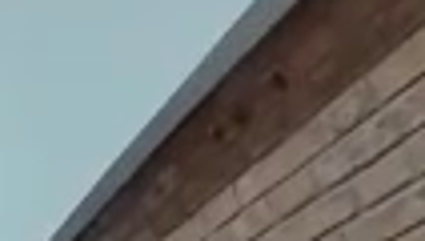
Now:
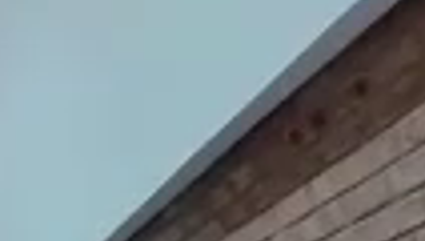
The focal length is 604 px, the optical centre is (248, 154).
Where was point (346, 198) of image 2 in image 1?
[273, 195]
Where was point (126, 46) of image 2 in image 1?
[43, 51]
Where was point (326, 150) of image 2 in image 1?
[249, 147]
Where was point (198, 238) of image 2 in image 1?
out of view
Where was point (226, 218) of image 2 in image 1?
[157, 223]
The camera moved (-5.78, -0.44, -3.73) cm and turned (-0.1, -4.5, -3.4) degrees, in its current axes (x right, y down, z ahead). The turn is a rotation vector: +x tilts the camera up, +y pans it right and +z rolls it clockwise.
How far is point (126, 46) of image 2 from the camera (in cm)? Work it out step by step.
Same point in image 1: (43, 51)
Lens distortion: too large to triangulate
Depth ≈ 137.7 cm
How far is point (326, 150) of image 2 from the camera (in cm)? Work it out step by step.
Same point in image 1: (249, 147)
Lens distortion: small
With the camera's turn undone = (249, 147) rotated by (0.1, 4.5, 3.4) degrees = (297, 147)
Disparity in x = 297 - 326 = -29 px
Pixels from centre = 297 - 248 = 49 px
Depth = (focal length · move right - pixels from centre · move ahead) / disparity = (604 · (-5.78) - 49 · (-3.73)) / (-29) = (-3491.12 - (-182.77)) / (-29) = -3308.35 / (-29) = 114.1 cm
